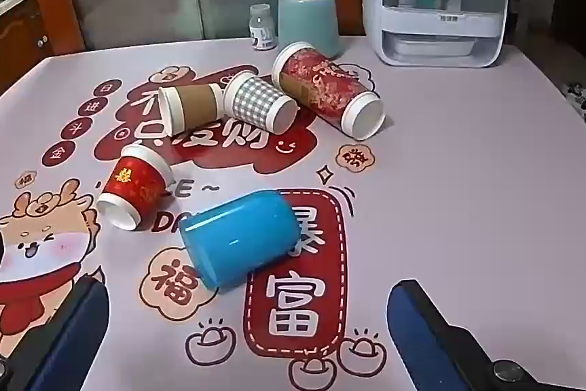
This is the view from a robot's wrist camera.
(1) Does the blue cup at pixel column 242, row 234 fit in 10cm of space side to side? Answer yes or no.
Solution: yes
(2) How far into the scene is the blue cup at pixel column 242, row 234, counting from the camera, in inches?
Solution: 15.0in
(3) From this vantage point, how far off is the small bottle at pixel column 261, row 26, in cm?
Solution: 78.3cm
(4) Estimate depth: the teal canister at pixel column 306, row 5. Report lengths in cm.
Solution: 67.1cm
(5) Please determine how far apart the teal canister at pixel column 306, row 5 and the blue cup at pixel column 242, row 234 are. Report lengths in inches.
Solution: 18.4in
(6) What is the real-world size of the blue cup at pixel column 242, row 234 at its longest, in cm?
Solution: 10.7cm
